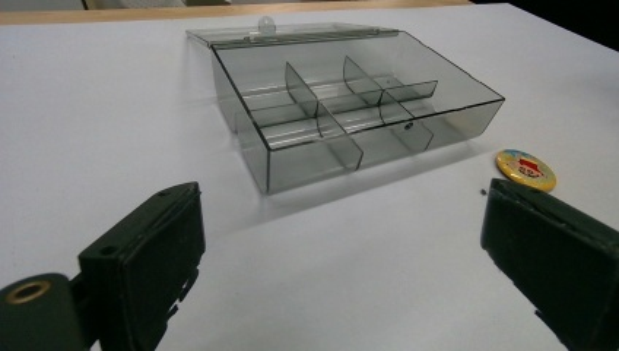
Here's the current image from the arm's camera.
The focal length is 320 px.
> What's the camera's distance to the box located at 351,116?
The camera is 25.5cm from the box located at 351,116.
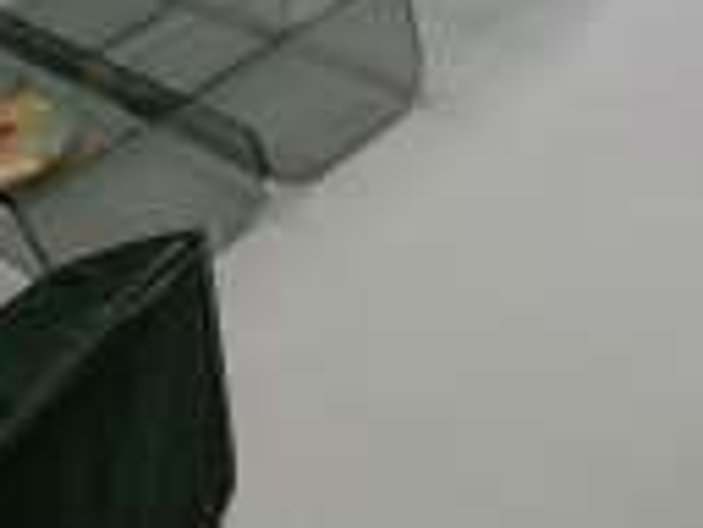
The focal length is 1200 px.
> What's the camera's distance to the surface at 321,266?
The camera is 31.6cm from the surface at 321,266.
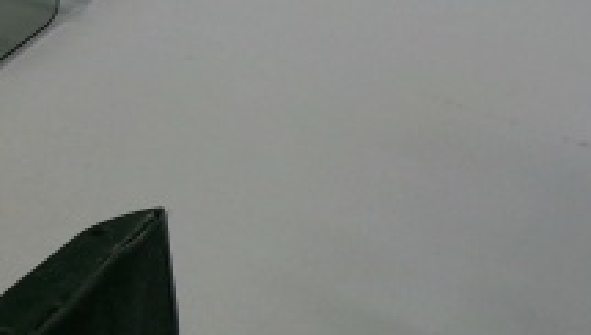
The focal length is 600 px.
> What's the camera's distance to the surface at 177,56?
The camera is 25.1cm from the surface at 177,56.
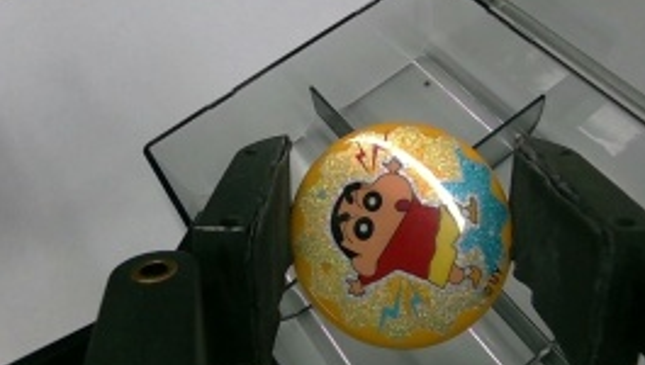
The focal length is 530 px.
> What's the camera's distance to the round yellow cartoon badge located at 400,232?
The camera is 8.6cm from the round yellow cartoon badge located at 400,232.
